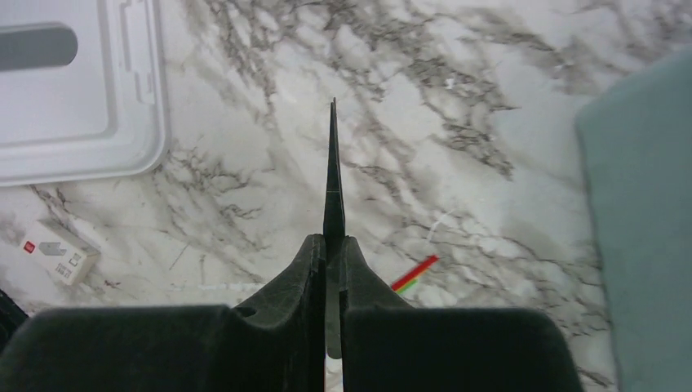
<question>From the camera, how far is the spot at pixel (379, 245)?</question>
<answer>29.3cm</answer>
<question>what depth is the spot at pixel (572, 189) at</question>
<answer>28.2cm</answer>
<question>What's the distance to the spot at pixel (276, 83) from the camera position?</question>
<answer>29.3cm</answer>
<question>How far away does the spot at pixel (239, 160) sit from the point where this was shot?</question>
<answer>29.7cm</answer>
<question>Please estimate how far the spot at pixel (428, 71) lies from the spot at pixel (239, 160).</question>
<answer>17.2cm</answer>
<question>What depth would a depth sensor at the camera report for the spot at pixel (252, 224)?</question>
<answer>29.8cm</answer>
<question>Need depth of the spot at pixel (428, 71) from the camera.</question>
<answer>28.5cm</answer>
